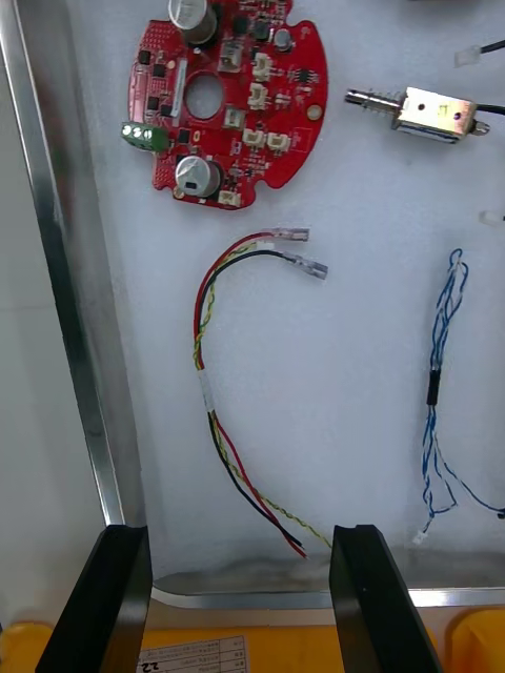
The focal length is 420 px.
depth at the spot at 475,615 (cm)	25.3
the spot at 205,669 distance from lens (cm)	26.2
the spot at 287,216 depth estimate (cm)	19.8
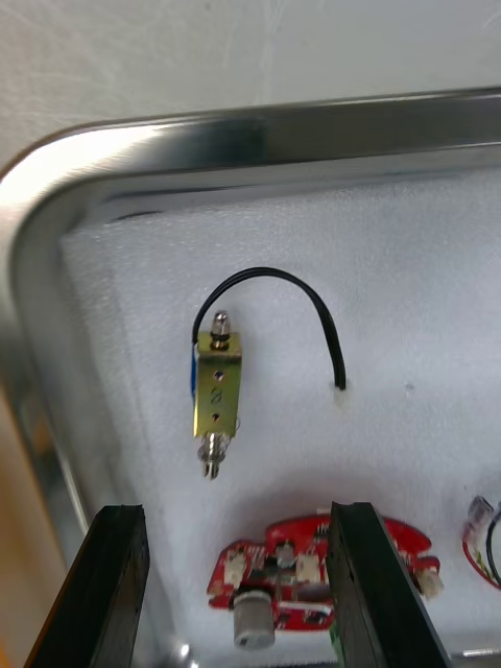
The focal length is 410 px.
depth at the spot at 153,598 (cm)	17.1
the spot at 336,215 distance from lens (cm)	12.3
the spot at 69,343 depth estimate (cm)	12.1
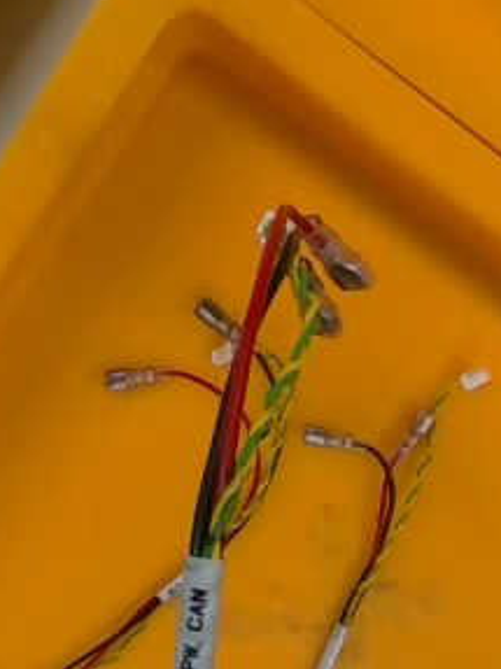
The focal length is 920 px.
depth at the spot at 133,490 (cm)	31.7
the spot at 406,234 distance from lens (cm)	29.9
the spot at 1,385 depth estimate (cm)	30.6
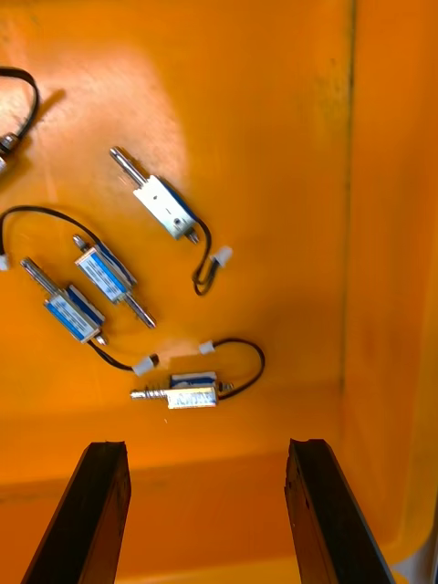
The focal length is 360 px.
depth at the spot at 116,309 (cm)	20.3
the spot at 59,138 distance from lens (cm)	17.2
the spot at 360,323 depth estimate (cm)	19.8
